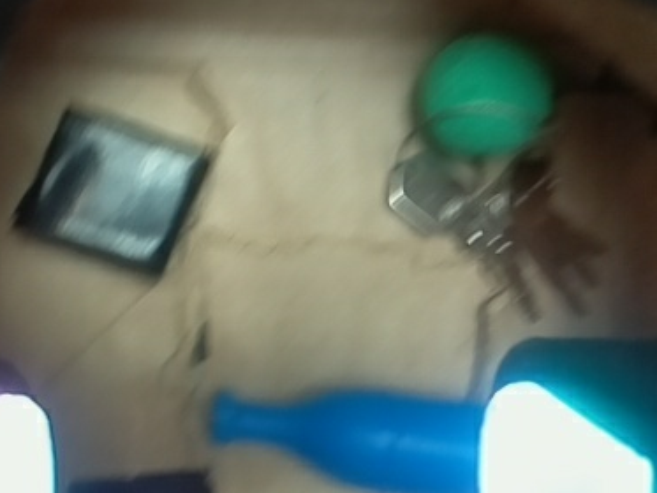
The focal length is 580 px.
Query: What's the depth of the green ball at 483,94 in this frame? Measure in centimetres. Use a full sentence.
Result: Along the camera's viewing axis, the green ball at 483,94 is 17.6 cm out.
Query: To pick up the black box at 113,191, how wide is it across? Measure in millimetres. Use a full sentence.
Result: Edge to edge, the black box at 113,191 spans 46 mm.
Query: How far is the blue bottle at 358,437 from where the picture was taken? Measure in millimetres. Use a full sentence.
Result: Relative to the camera, the blue bottle at 358,437 sits at a depth of 178 mm.
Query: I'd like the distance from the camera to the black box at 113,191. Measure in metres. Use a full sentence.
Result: The estimated depth of the black box at 113,191 from the camera is 0.174 m.
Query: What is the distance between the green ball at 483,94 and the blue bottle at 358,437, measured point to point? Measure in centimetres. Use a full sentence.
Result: The direct distance between the green ball at 483,94 and the blue bottle at 358,437 works out to 11.2 cm.
